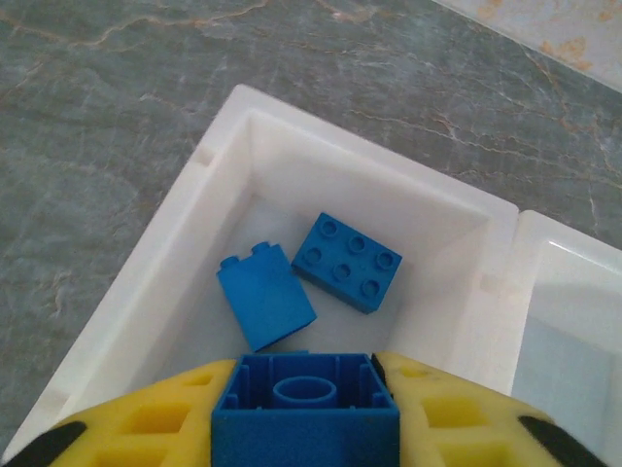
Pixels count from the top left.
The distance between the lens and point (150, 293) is 127 millimetres.
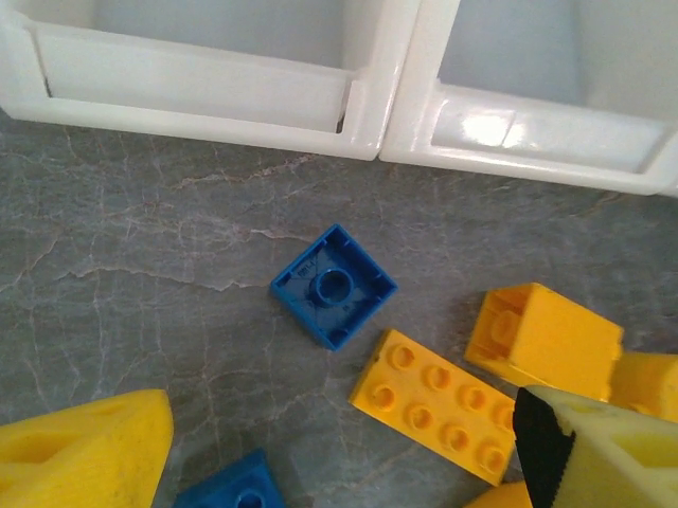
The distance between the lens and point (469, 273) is 178 millimetres.
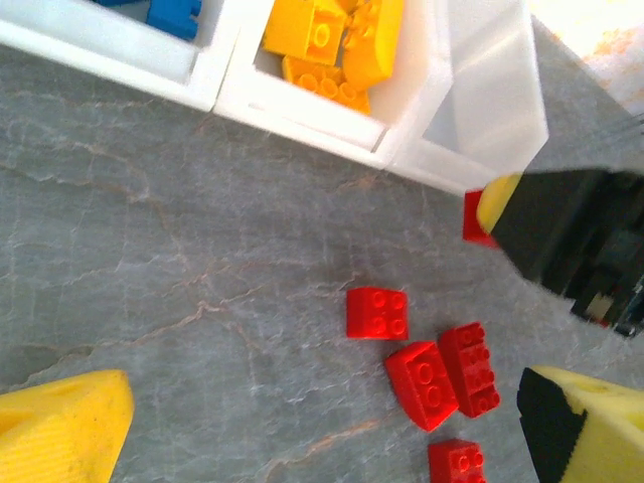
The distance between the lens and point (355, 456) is 241 millimetres.
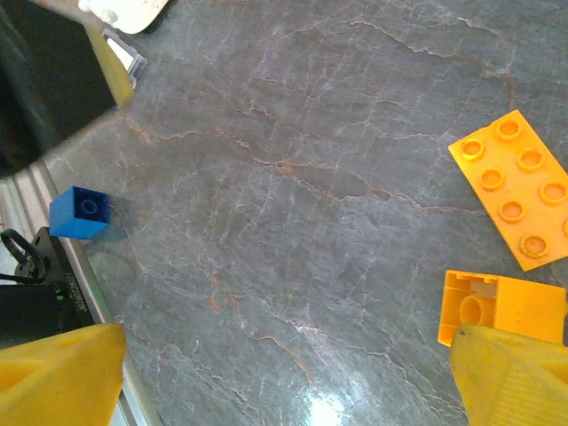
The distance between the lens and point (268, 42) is 251 millimetres.
